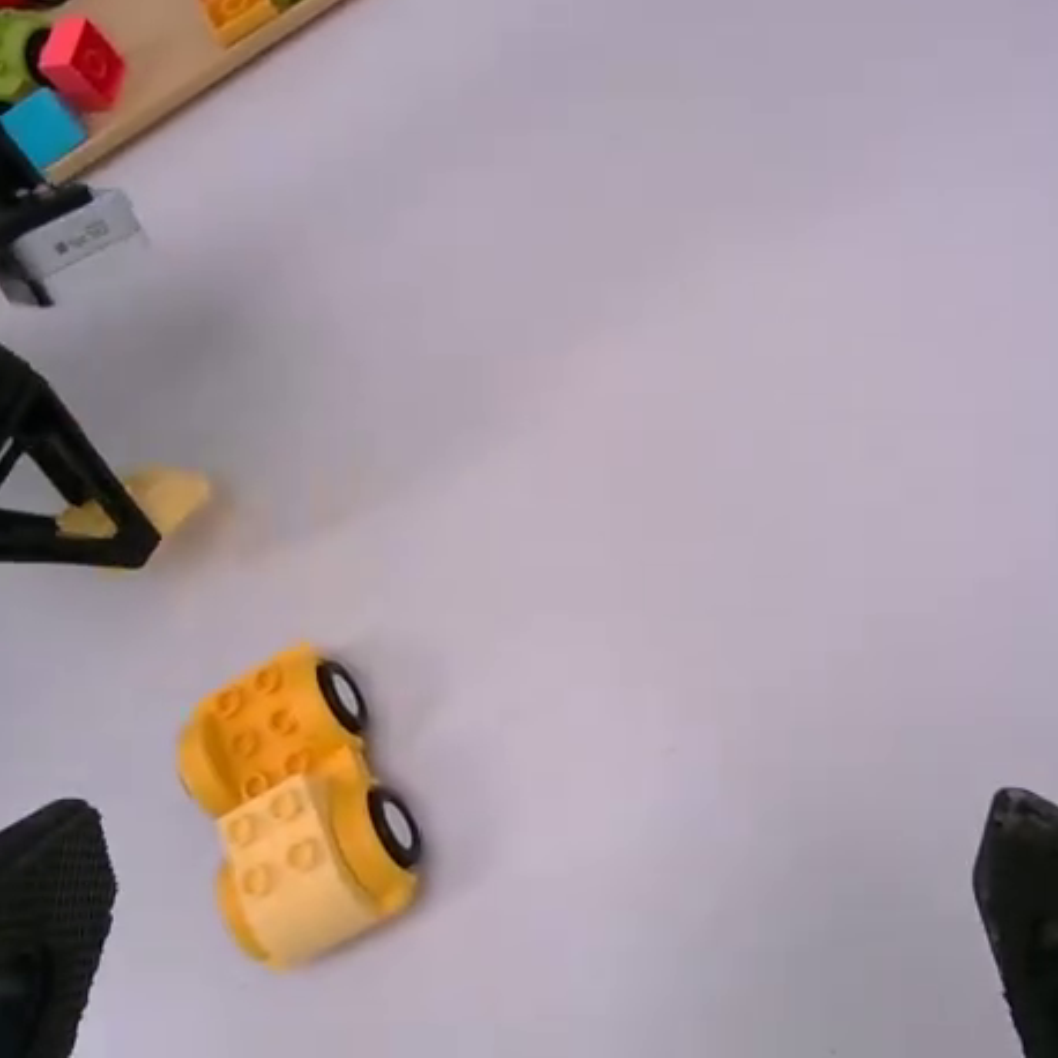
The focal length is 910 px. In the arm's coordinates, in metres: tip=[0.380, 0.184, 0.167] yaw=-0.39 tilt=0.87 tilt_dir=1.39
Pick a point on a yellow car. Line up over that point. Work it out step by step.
Yellow car: at (306, 816)
Where the gripper would land: (705, 875)
Offset right in the image ≈ -0.114 m
Offset up in the image ≈ 0.018 m
Image right, in the arm's axes = (cos(yaw), sin(yaw)) = (cos(-0.39), sin(-0.39)) = (0.925, -0.380)
Image up, in the arm's axes = (-sin(yaw), cos(yaw)) = (0.380, 0.925)
Move = offset right × image right + offset up × image up = -0.114 × (0.925, -0.380) + 0.018 × (0.380, 0.925) = (-0.099, 0.060) m
Goal = tip + move = (0.380, 0.184) + (-0.099, 0.060) = (0.281, 0.244) m
Distance to move = √((-0.099)² + 0.060²) = 0.116 m
Lined up before the move (within 0.02 m)? 0.116 ≥ 0.02, so no
